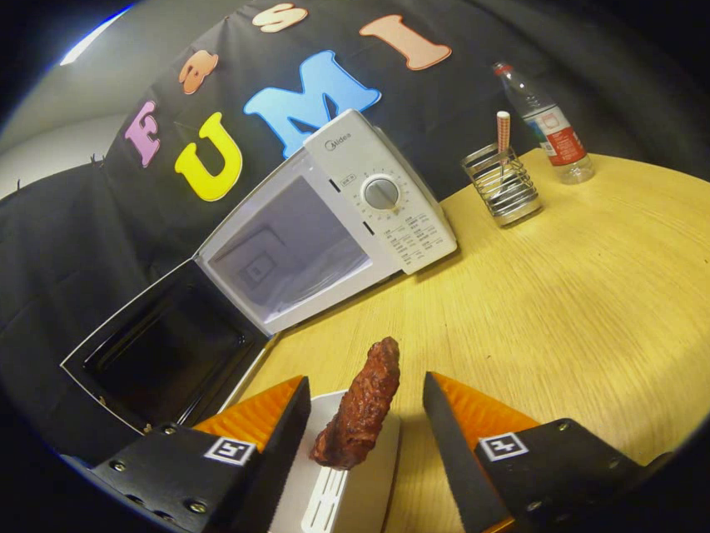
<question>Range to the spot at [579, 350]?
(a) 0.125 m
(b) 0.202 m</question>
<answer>(a)</answer>
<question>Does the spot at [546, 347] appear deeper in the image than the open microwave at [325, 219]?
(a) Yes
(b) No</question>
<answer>(b)</answer>
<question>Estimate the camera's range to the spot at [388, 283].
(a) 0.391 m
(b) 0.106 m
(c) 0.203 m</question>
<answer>(a)</answer>
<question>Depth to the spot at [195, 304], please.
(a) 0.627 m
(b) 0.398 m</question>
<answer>(b)</answer>
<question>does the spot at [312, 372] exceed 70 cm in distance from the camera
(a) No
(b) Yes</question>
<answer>(a)</answer>
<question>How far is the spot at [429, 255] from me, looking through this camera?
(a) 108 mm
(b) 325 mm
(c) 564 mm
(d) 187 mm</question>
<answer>(b)</answer>
